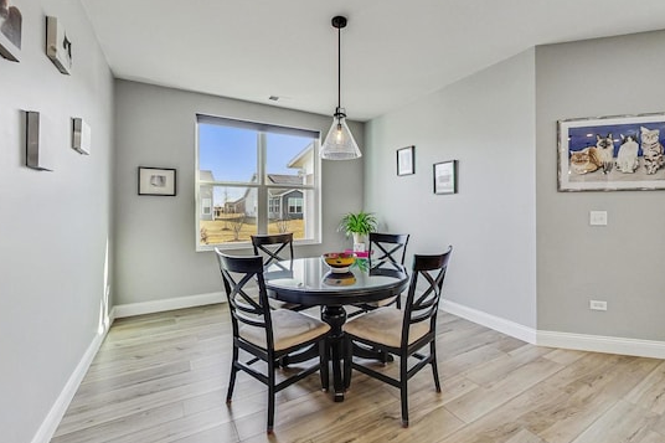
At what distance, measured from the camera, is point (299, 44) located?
107 inches

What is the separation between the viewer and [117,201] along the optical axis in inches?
141

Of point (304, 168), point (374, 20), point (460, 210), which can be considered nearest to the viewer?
point (374, 20)

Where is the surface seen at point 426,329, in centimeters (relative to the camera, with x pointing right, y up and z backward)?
(61, -70, -210)

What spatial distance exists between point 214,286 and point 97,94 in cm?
241

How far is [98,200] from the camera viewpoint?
2827 mm

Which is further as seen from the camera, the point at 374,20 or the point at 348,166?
the point at 348,166

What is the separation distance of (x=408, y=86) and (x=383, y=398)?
3.22 meters

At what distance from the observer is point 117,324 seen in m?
3.44

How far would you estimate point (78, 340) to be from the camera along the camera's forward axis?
228 centimetres

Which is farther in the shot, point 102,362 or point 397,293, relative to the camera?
point 102,362

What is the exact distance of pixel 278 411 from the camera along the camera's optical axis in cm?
199

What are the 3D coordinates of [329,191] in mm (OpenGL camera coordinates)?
(-42, 469, -4933)

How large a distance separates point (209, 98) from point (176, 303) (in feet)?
8.34

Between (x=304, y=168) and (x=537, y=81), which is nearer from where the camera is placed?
(x=537, y=81)

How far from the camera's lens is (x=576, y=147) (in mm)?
2689

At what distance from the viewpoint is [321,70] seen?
10.6ft

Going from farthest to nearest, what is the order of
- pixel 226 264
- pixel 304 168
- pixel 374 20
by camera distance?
pixel 304 168 → pixel 374 20 → pixel 226 264

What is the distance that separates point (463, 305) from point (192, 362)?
9.02 feet

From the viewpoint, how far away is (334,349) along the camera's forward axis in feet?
7.23

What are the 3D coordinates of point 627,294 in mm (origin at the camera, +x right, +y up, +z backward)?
(2453, -604, -2636)

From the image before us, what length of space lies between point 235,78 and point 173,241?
203cm

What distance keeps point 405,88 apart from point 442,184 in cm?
123
